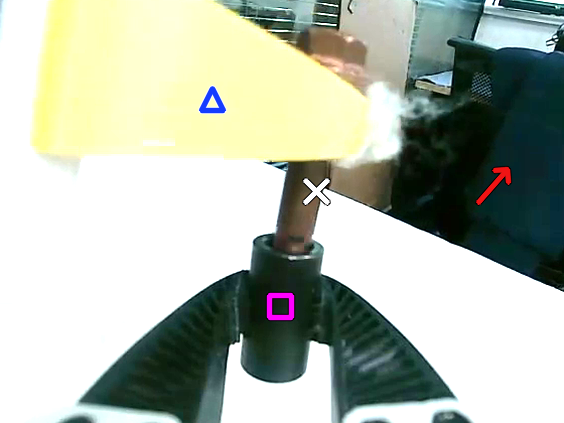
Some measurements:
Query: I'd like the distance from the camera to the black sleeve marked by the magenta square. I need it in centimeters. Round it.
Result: 12 centimetres
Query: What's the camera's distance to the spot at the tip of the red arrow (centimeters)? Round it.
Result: 43 centimetres
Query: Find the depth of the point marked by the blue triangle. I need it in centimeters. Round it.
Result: 7 centimetres
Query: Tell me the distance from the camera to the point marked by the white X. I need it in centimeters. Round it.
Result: 12 centimetres
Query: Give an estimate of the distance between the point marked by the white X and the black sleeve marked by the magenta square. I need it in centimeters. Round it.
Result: 3 centimetres
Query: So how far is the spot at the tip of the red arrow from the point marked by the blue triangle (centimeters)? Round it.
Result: 42 centimetres
